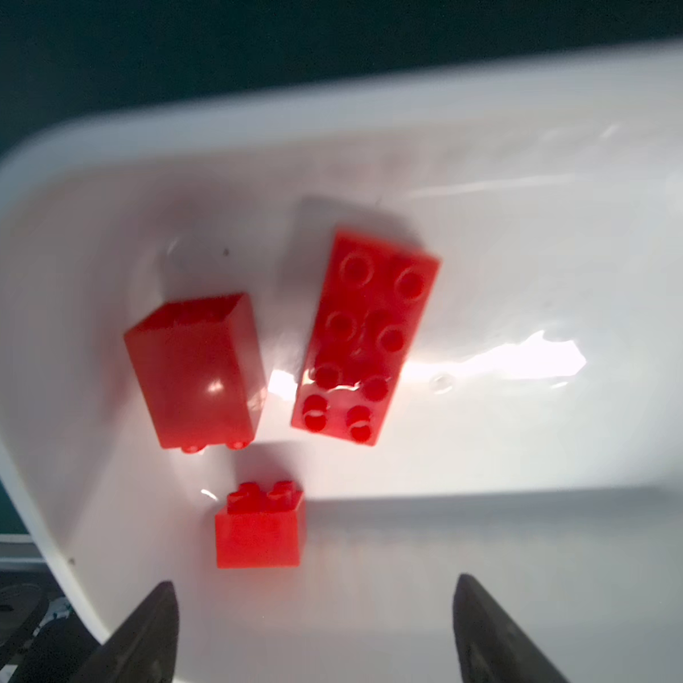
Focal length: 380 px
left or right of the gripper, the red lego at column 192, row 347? left
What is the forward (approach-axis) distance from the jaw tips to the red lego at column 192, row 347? about 44 millimetres
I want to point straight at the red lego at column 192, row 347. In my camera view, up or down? up
